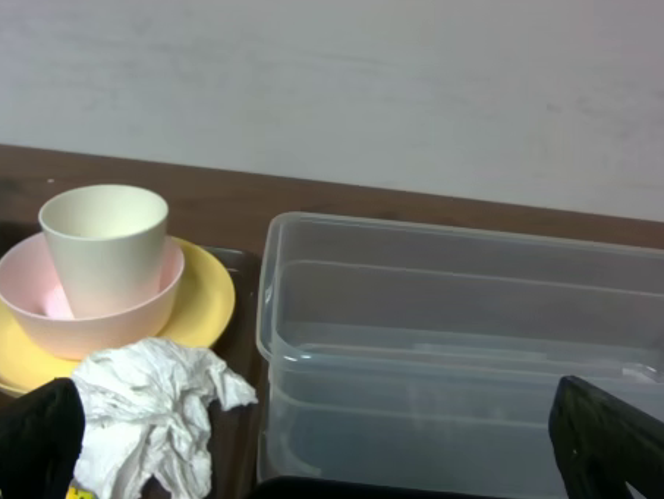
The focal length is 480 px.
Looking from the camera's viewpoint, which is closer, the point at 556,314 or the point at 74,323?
the point at 74,323

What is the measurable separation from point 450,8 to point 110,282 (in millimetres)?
449

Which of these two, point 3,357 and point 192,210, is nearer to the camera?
point 3,357

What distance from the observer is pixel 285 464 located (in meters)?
0.25

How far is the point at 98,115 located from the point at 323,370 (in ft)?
1.69

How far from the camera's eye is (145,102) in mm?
565

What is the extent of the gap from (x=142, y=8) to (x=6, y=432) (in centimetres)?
55.4

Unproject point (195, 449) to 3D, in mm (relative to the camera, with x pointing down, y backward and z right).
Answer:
(106, -249, -72)

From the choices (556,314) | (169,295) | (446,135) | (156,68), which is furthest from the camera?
(446,135)

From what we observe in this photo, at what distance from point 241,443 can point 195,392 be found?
0.04m

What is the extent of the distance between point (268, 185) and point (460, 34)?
0.28 m

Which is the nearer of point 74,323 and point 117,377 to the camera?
point 117,377

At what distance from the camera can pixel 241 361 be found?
32.0 centimetres

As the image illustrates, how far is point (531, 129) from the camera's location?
0.59 m

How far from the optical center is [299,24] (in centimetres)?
52.3

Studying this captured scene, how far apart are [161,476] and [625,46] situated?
2.004 ft

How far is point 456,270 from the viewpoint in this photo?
1.095 feet

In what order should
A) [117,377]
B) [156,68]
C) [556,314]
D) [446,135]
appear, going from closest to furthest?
1. [117,377]
2. [556,314]
3. [156,68]
4. [446,135]

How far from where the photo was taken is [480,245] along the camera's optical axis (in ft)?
1.06

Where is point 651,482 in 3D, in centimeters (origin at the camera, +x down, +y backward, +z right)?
(3.3, -7.0, 4.6)

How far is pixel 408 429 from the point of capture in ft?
0.75

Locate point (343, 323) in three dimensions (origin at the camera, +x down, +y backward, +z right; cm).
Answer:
(5.5, -35.8, 0.8)

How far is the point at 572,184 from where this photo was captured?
62.2 centimetres
